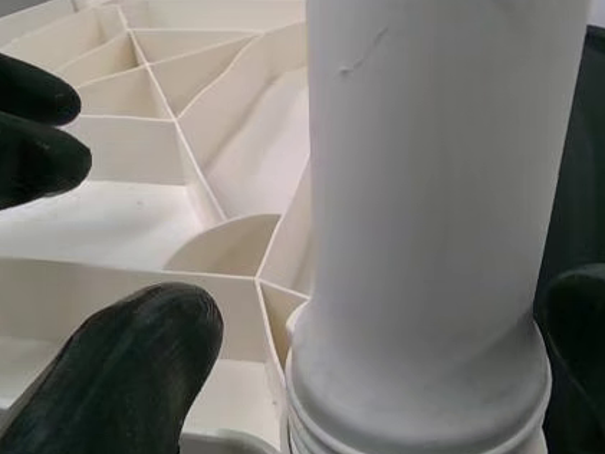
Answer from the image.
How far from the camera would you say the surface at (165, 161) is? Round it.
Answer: 27 cm, roughly.
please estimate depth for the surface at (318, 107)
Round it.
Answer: The camera is 7 cm from the surface at (318, 107).
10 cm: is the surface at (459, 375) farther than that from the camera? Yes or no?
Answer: No
